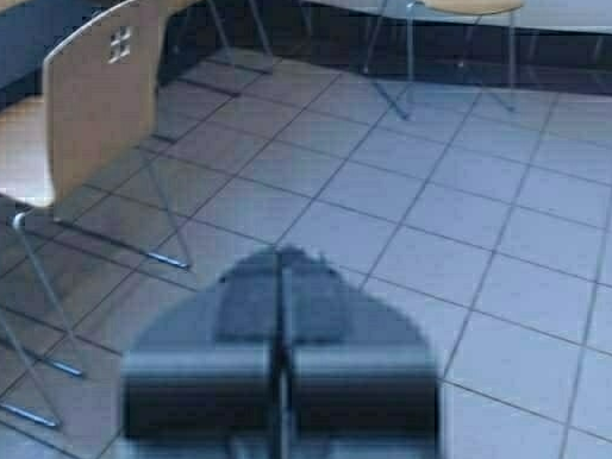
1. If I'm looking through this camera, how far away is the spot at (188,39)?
~314 cm
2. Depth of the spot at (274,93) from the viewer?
~284 cm
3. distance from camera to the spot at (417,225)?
~222 cm
